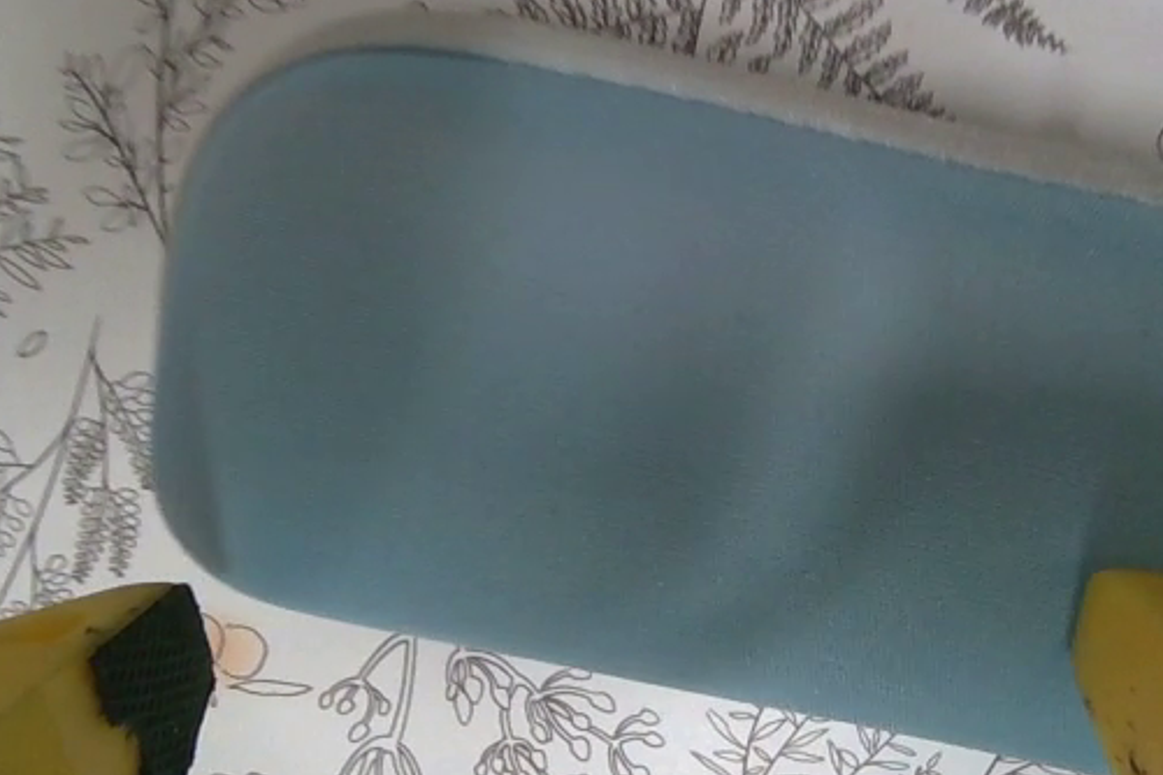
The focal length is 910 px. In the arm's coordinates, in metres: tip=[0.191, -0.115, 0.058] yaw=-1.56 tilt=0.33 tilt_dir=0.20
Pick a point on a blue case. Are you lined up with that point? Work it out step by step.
Blue case: at (667, 393)
Where the gripper would land: (648, 520)
Gap right in the picture ≈ 0.003 m
Gap up in the picture ≈ 0.017 m
Picture right, in the arm's axes = (cos(yaw), sin(yaw)) = (cos(-1.56), sin(-1.56)) = (0.011, -1.000)
Picture up, in the arm's axes = (-sin(yaw), cos(yaw)) = (1.000, 0.011)
Move = gap right · picture right + gap up · picture up = 0.003 · (0.011, -1.000) + 0.017 · (1.000, 0.011) = (0.017, -0.003) m
New position = tip + move = (0.191, -0.115) + (0.017, -0.003) = (0.208, -0.118) m
Distance to move = √(0.017² + (-0.003)²) = 0.017 m
Lined up (within 0.02 m)? 0.017 < 0.02, so yes
